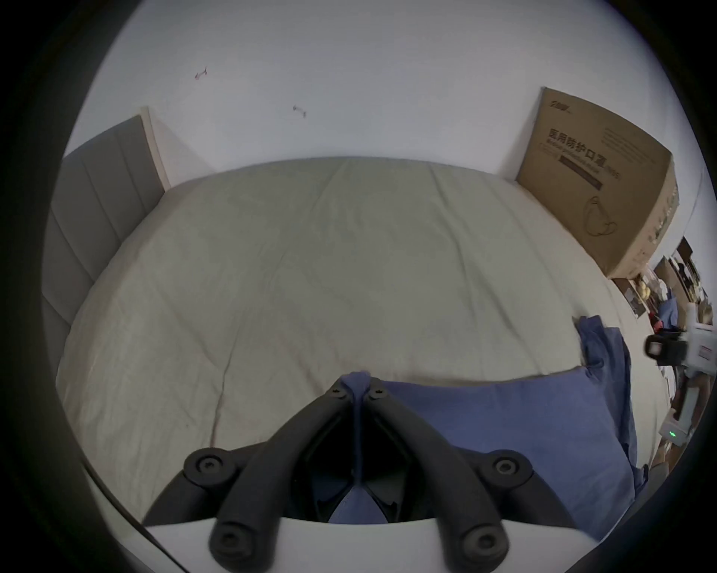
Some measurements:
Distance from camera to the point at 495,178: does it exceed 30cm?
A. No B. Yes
B

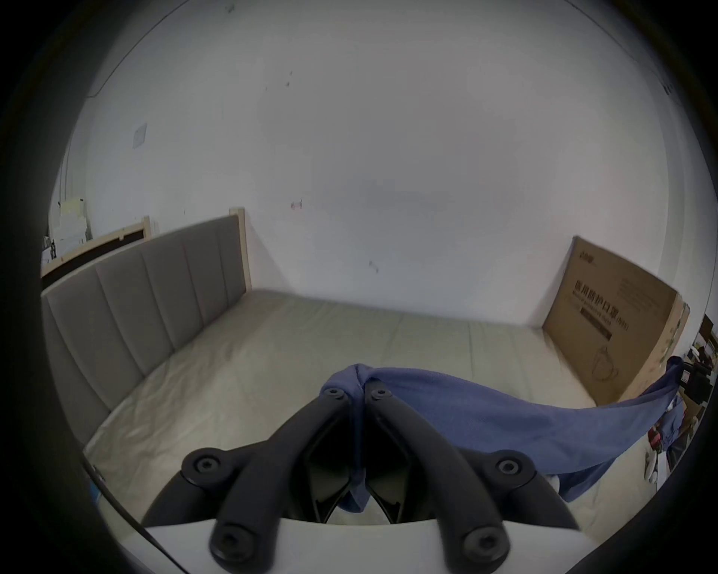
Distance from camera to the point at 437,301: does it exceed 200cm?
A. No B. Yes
A

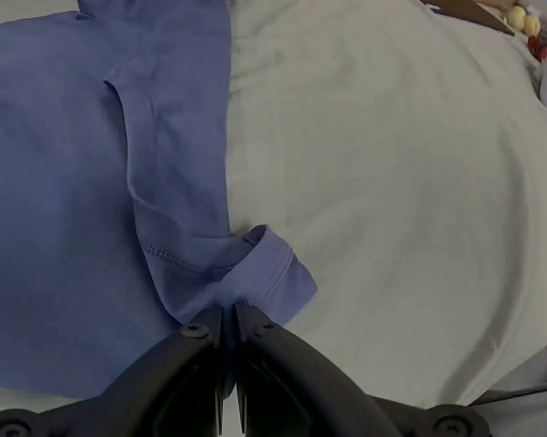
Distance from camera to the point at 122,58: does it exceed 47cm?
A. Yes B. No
B

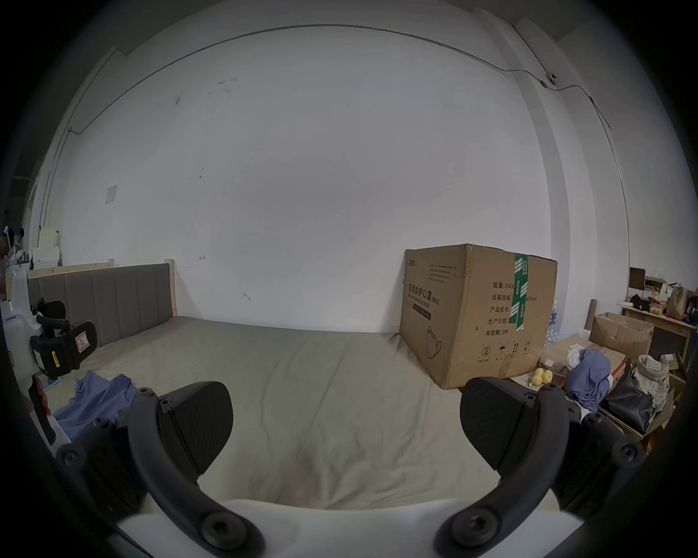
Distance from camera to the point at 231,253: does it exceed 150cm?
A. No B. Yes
A

